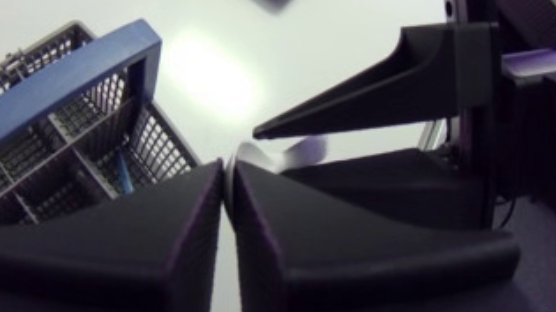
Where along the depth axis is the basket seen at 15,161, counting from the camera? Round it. 29 cm.
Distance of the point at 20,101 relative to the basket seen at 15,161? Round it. approx 20 cm
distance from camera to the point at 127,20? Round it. The depth is 39 cm.
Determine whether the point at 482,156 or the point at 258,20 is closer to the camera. Looks like the point at 482,156.
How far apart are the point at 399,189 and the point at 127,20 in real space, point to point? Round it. The distance is about 36 cm.
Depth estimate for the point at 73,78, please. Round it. It's about 15 cm away.
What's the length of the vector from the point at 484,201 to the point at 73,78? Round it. About 18 cm apart.
